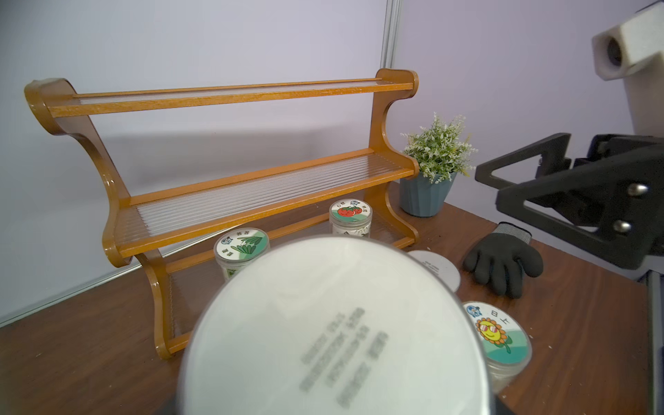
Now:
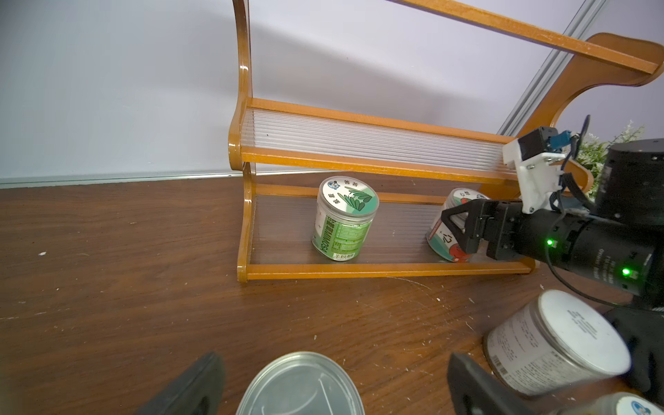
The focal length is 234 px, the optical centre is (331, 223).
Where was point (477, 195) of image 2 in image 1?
[351, 201]
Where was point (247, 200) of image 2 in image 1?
[154, 284]
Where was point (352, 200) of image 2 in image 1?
[245, 247]
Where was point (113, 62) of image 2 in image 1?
out of view
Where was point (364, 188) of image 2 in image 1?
[255, 232]
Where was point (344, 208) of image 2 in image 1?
[238, 256]
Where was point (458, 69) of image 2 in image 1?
[315, 109]
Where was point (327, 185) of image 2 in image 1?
[221, 243]
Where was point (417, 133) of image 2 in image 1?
[289, 172]
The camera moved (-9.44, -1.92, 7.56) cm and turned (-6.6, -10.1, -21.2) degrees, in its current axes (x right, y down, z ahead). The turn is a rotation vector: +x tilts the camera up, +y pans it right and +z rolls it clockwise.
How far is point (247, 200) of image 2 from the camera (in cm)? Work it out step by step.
Same point in image 1: (154, 284)
Lens distortion: small
Corrected for the turn = (154, 284) rotated by (6.6, 10.1, 21.2) degrees = (208, 199)
Disparity in x = 208 - 247 = -39 px
Pixels from centre = 208 - 331 = -123 px
Depth = (focal length * move right - pixels from centre * move ahead) / disparity = (234 * (-9.44) - (-123) * 7.56) / (-39) = (-2208.96 - (-929.88)) / (-39) = -1279.08 / (-39) = 32.8 cm
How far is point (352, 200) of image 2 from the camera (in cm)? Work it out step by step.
Same point in image 1: (245, 247)
Lens distortion: small
Corrected for the turn = (245, 247) rotated by (6.6, 10.1, 21.2) degrees = (291, 196)
Disparity in x = 291 - 352 = -61 px
Pixels from centre = 291 - 331 = -40 px
Depth = (focal length * move right - pixels from centre * move ahead) / disparity = (234 * (-9.44) - (-40) * 7.56) / (-61) = (-2208.96 - (-302.4)) / (-61) = -1906.56 / (-61) = 31.3 cm
